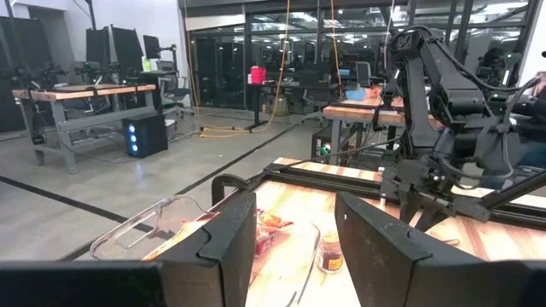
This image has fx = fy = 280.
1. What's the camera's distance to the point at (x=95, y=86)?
I'd say 3.08 metres.
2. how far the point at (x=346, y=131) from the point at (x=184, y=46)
Approximately 4.13 metres.
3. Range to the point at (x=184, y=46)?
About 5.13 metres from the camera.
